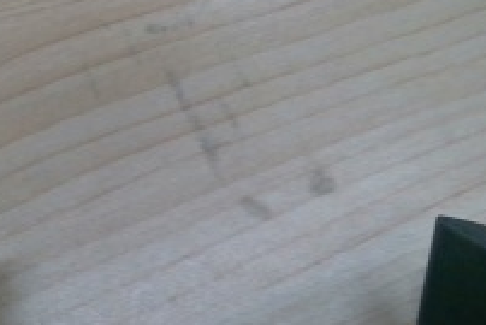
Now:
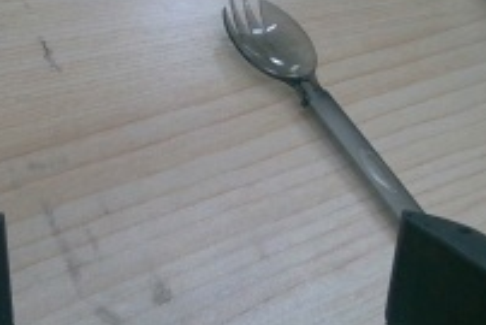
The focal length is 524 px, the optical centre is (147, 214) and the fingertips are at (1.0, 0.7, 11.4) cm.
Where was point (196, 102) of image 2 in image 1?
out of view
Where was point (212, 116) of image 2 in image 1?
out of view
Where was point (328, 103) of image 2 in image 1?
out of view
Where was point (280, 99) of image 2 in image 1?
out of view
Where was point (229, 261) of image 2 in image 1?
[405, 145]
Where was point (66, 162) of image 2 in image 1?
[192, 25]
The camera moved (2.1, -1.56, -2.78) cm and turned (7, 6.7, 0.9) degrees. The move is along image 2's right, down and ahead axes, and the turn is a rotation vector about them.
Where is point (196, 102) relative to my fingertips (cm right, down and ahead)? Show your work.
In image 1: out of view, so can't triangulate
Depth by eye ~ 19.0 cm
Right of the camera = (x - centre x) * depth / focal length = (196 - 147) * 19.0 / 524 = 1.8 cm
Down from the camera = (y - centre y) * depth / focal length = (102 - 214) * 19.0 / 524 = -4.1 cm
Offset = (right, down, depth) - fingertips = (1.8, -4.1, 19.0) - (1.0, 0.7, 11.4) = (0.8, -4.8, 7.6) cm
If I closed now, would that point be between the fingertips? no
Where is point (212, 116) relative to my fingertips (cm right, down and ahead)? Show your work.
In image 1: out of view, so can't triangulate
Depth by eye ~ 18.7 cm
Right of the camera = (x - centre x) * depth / focal length = (212 - 147) * 18.7 / 524 = 2.3 cm
Down from the camera = (y - centre y) * depth / focal length = (116 - 214) * 18.7 / 524 = -3.5 cm
Offset = (right, down, depth) - fingertips = (2.3, -3.5, 18.7) - (1.0, 0.7, 11.4) = (1.3, -4.2, 7.3) cm
If I closed now, would that point be between the fingertips? no
